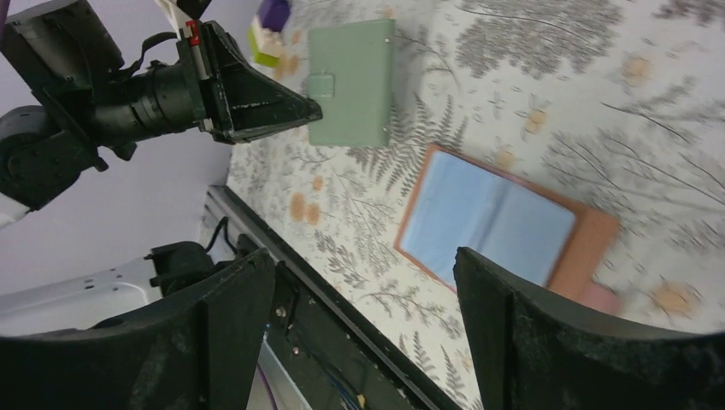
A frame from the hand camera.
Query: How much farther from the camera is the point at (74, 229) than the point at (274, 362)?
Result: About 128mm
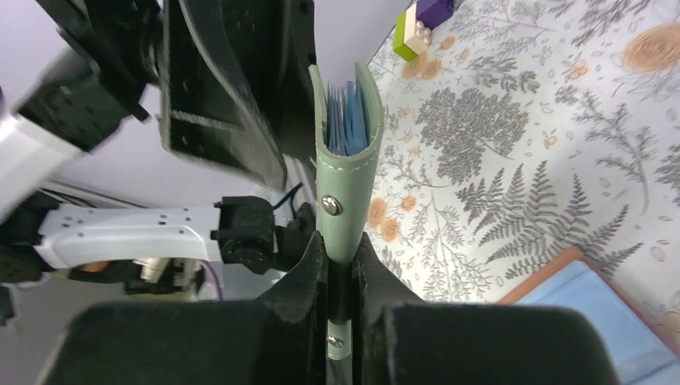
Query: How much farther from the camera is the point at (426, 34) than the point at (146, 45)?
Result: About 239mm
